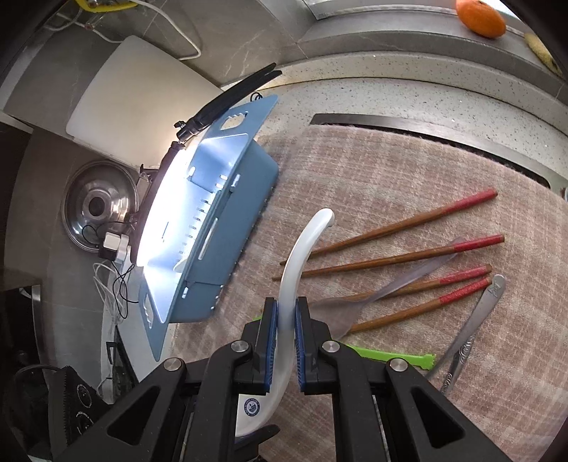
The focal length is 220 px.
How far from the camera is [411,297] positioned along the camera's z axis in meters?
0.150

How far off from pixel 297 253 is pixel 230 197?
145 mm

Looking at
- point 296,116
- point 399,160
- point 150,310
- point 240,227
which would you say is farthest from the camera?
point 296,116

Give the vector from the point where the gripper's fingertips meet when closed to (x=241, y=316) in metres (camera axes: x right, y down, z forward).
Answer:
(-0.051, 0.043, 0.110)

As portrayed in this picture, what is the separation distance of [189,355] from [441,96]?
0.559 meters

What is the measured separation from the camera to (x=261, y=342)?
0.086 meters

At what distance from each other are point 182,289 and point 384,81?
0.409 m

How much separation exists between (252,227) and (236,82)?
1.275ft

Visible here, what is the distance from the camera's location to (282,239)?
0.232 m

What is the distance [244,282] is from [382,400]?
207 millimetres

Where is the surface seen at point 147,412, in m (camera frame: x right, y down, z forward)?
(-0.046, 0.054, 0.046)

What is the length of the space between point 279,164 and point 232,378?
279 millimetres

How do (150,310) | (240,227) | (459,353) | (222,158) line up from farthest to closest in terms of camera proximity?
1. (222,158)
2. (150,310)
3. (240,227)
4. (459,353)

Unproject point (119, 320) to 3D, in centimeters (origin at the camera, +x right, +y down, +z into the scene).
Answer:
(-59.2, 26.2, 58.8)

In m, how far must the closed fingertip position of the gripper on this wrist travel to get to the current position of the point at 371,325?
0.080

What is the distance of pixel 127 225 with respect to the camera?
595 millimetres

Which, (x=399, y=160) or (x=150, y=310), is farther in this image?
(x=150, y=310)

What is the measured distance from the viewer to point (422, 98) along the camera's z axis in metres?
0.206

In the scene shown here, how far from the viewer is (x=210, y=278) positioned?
257 mm

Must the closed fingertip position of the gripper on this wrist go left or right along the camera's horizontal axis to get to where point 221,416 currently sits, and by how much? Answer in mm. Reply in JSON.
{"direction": "left", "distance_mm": 19}

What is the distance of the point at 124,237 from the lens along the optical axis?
1.886ft

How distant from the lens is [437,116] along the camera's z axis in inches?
7.53

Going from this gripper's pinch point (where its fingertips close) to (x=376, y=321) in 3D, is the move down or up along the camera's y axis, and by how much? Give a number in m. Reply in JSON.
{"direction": "down", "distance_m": 0.023}

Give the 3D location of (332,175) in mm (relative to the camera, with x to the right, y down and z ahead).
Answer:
(48, -73, 214)

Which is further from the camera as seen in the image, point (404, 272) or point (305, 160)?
point (305, 160)

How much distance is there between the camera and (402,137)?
0.572 feet
